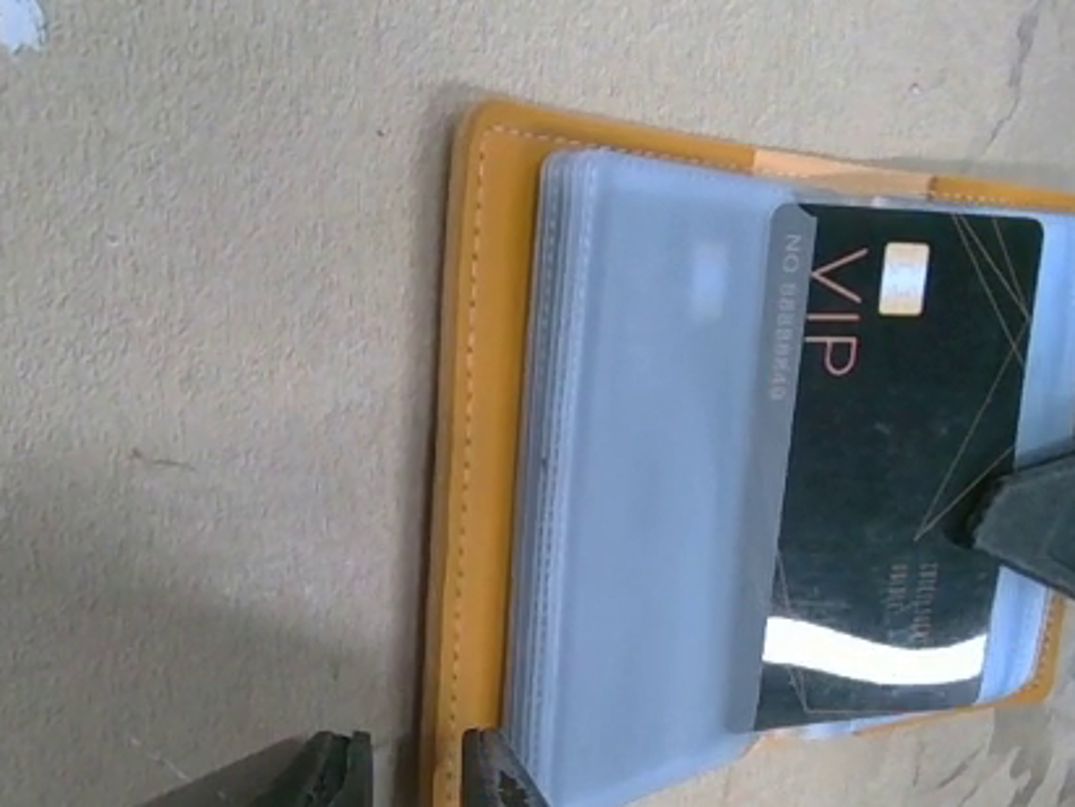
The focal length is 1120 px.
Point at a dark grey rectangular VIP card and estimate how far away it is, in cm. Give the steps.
Position in the image: (919, 280)
Endpoints: (867, 715), (909, 210)
Size in pixels = sqrt((909 - 867)^2 + (715 - 210)^2) = 507 px
Physical size: about 8.6 cm
Distance from the camera = focal length * physical size / size in pixels = 1120 * 8.6 / 507 = 19.0 cm
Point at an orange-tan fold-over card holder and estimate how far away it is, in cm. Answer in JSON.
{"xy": [512, 131], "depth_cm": 14.1}
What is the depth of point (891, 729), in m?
0.242
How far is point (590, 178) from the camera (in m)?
0.141
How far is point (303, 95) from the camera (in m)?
0.128
